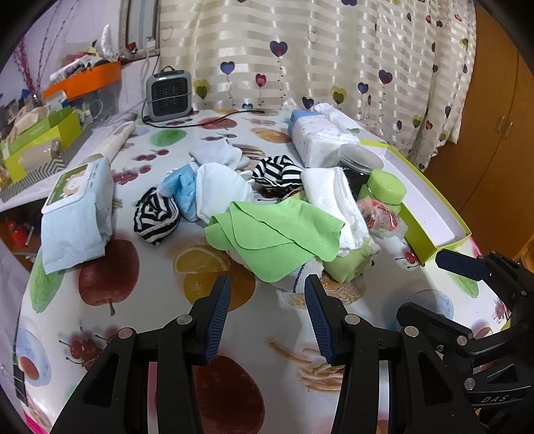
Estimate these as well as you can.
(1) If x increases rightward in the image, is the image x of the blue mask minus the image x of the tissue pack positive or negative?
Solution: Negative
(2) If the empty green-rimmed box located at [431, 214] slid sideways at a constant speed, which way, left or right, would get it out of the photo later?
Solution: Left
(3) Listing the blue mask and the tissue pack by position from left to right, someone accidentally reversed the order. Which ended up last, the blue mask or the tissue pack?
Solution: The blue mask
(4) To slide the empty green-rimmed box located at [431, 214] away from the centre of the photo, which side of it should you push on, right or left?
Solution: Left
